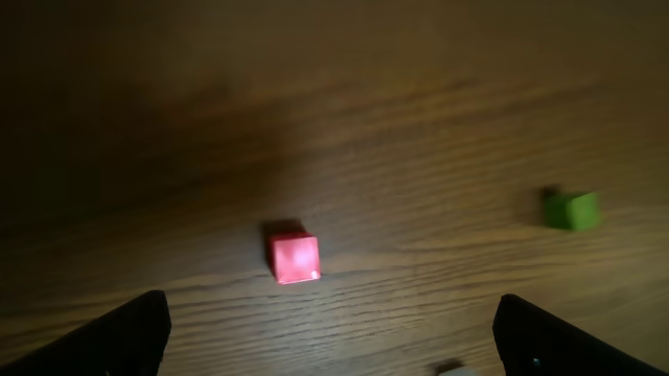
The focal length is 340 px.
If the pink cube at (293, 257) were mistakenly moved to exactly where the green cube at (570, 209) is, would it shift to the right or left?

right

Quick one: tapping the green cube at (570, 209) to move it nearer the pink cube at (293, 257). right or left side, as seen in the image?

right

